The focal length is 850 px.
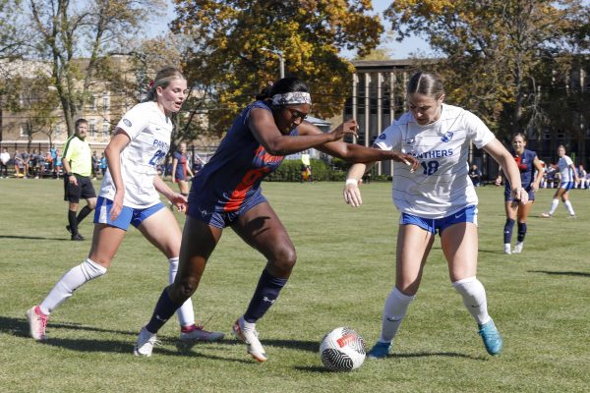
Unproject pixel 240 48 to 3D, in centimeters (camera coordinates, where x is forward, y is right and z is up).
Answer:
(4575, -295, 800)

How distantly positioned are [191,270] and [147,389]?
1022mm

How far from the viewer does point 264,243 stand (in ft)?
20.2

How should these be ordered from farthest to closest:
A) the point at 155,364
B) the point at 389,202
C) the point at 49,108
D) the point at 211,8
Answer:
the point at 49,108 > the point at 211,8 > the point at 389,202 > the point at 155,364

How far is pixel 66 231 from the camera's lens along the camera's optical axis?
18.0m

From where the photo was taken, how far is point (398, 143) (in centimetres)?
637

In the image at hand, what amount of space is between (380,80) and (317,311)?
69.7m

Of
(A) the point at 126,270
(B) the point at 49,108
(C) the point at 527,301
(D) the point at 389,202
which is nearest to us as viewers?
(C) the point at 527,301

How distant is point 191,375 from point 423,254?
6.35ft

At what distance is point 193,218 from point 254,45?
1581 inches

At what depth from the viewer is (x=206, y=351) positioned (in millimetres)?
6738

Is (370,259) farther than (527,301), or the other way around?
(370,259)

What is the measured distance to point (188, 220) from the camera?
6.18 meters

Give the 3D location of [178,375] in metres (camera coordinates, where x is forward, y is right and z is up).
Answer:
(5.90, -0.81, -1.25)

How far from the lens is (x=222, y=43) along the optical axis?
45500 millimetres

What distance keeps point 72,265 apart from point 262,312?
6.43m

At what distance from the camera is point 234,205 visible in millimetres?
6133

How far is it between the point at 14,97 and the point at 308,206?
38076 mm

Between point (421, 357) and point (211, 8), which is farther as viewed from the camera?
point (211, 8)

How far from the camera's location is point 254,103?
19.0 feet

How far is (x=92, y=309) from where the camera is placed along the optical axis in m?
8.56

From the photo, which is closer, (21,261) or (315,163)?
(21,261)

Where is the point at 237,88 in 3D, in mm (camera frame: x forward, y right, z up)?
(46531, -3164, 5923)
